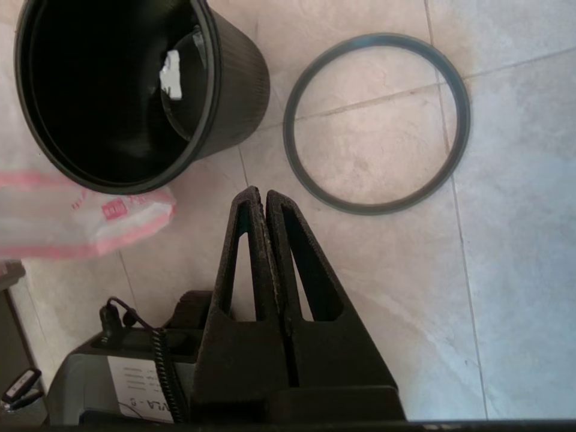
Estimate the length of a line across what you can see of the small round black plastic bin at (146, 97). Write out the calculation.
Real span ≈ 32.7 cm
Edges: (20, 97), (268, 97)
Apparent span = 268 - 20 = 248 px
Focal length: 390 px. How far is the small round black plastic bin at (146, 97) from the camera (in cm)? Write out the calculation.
Depth = focal length * real span / apparent span = 390 * 32.7 / 248 = 51.4 cm
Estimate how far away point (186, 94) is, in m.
0.641
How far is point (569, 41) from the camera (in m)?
0.452
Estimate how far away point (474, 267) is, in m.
0.552
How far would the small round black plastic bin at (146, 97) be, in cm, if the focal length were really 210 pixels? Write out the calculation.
Depth = focal length * real span / apparent span = 210 * 32.7 / 248 = 27.7 cm
